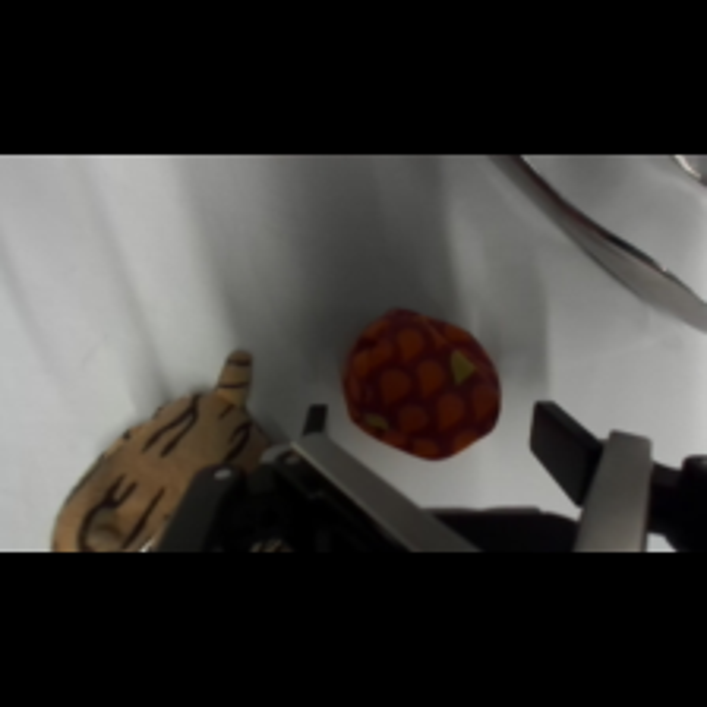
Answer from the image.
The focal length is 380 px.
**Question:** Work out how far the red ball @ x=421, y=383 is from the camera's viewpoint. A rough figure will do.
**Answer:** It's roughly 15 cm from the lens.

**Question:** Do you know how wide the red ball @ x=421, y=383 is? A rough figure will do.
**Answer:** About 6 cm.

